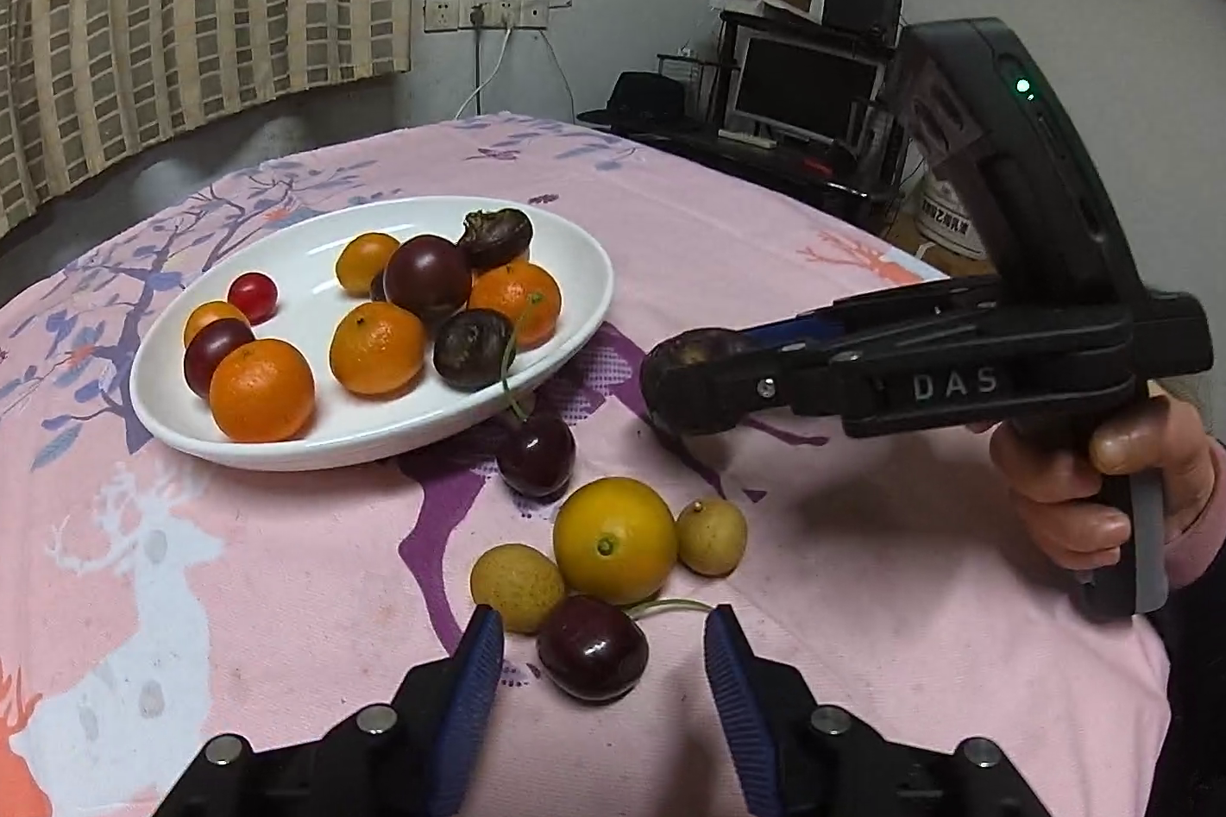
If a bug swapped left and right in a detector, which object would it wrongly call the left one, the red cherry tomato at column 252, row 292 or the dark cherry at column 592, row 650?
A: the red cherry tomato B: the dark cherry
B
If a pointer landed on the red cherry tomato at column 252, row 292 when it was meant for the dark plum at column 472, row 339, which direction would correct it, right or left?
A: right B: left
A
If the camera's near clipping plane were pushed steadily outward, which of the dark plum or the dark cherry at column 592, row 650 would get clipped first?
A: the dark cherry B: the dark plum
A
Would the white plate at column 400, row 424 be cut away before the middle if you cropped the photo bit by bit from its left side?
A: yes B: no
A
